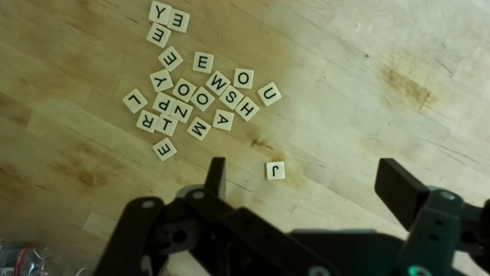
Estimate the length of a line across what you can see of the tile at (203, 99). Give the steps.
True span ≈ 1.9 cm
Edges: (195, 92), (209, 105)
Span in pixels = sqrt((209 - 195)^2 + (105 - 92)^2) = 19 px
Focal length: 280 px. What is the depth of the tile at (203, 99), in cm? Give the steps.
Depth = focal length * true span / span in pixels = 280 * 1.9 / 19 = 28.0 cm
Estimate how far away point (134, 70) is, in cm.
28.4
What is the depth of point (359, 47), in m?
0.283
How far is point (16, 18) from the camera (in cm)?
27.7
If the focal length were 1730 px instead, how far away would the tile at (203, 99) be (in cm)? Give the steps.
Depth = focal length * true span / span in pixels = 1730 * 1.9 / 19 = 173.0 cm
